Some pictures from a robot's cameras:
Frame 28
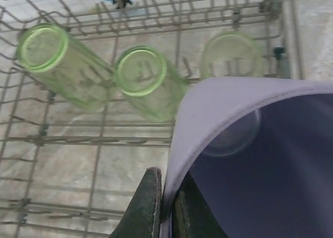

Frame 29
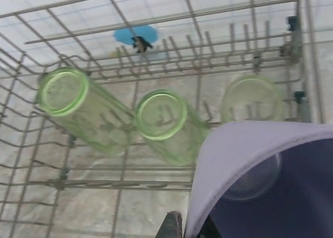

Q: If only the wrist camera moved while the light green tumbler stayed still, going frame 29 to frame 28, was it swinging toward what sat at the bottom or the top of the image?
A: the bottom
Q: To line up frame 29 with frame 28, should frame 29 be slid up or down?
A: up
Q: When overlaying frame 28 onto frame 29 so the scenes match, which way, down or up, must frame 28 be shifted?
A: down
